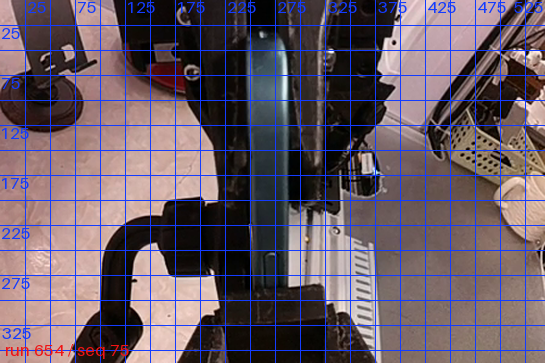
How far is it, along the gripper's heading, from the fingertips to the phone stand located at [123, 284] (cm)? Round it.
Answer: The phone stand located at [123, 284] lies ahead of the gripper tips, along the gripper axis, by 3 centimeters.
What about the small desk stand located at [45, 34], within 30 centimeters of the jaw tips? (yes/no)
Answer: No.
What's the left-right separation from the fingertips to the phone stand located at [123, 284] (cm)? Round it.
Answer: Lining my fingers up with the phone stand located at [123, 284] takes a sideways move of 5 centimeters to the left.
